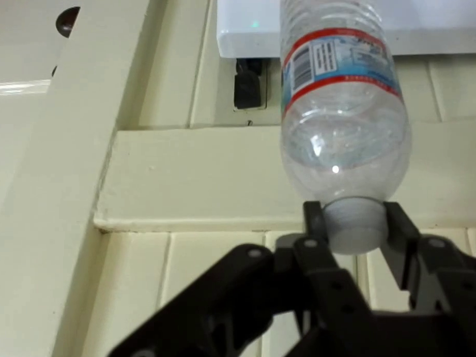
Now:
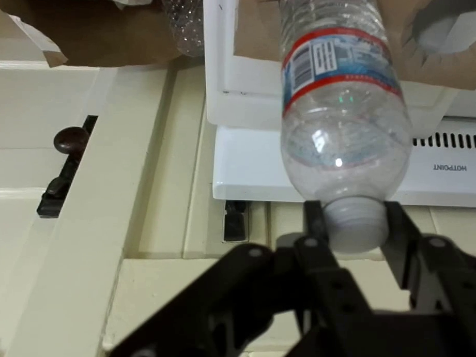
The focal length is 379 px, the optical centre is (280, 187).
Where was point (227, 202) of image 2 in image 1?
[238, 61]
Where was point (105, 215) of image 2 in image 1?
[97, 84]
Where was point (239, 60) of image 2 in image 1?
out of view
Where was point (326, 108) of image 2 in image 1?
moved
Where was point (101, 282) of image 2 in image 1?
[92, 155]
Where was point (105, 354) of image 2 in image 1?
[98, 231]
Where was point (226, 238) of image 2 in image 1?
[237, 104]
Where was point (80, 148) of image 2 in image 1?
hidden
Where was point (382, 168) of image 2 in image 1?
moved
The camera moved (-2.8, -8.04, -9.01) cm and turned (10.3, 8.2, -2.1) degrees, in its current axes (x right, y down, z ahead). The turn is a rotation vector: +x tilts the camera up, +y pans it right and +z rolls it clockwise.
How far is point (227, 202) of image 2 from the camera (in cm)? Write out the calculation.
In image 1: (238, 61)
Lens distortion: small
With the camera's turn undone = (238, 61) rotated by (-10.3, -8.2, 2.1) degrees = (188, 129)
Parallax in y = 129 − 202 = -73 px
Pixels from centre = 129 − 187 = -58 px
Depth = (focal length × move down − pixels from centre × move ahead) ÷ parallax = (379 × (-8.04) − (-58) × (-9.01)) ÷ (-73) = (-3047.16 − 522.58) ÷ (-73) = -3569.74 ÷ (-73) = 48.9 cm
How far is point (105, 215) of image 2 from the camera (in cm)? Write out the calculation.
In image 1: (97, 84)
Lens distortion: small
With the camera's turn undone = (97, 84) rotated by (-10.3, -8.2, 2.1) degrees = (36, 141)
Parallax in y = 141 − 215 = -74 px
Pixels from centre = 141 − 187 = -46 px
Depth = (focal length × move down − pixels from centre × move ahead) ÷ parallax = (379 × (-8.04) − (-46) × (-9.01)) ÷ (-74) = (-3047.16 − 414.46) ÷ (-74) = -3461.62 ÷ (-74) = 46.8 cm
